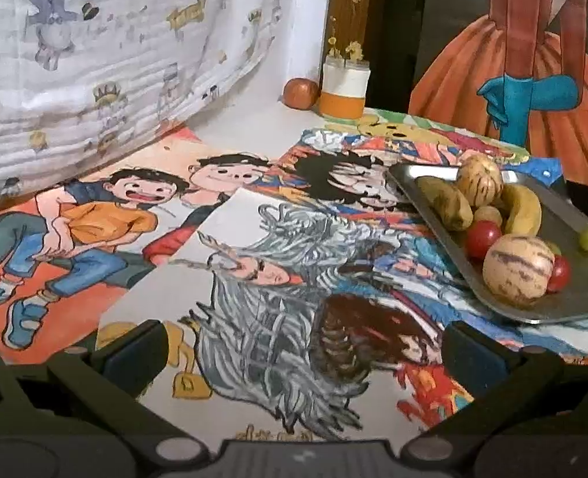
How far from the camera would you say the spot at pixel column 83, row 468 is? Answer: 5.1 centimetres.
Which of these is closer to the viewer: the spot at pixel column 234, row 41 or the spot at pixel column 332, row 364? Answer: The spot at pixel column 332, row 364.
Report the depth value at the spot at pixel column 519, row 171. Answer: 51.2 centimetres.
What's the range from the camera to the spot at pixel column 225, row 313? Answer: 22.6 centimetres.
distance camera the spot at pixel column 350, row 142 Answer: 56.9 centimetres.
